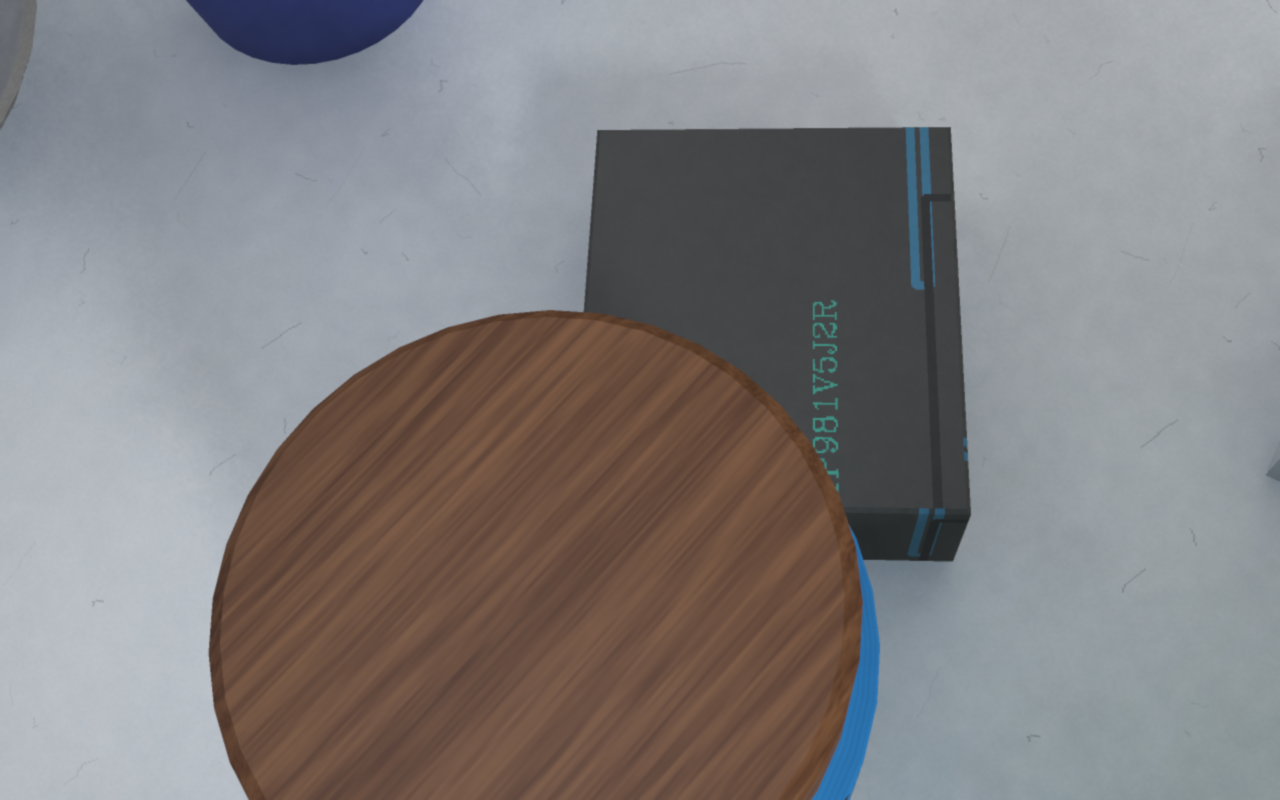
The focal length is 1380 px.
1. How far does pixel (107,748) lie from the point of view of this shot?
0.270 metres.
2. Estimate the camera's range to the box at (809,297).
0.266 metres.
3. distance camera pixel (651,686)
0.143 metres.
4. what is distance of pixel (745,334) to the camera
0.264 metres.
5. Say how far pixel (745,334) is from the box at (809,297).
0.015 metres.
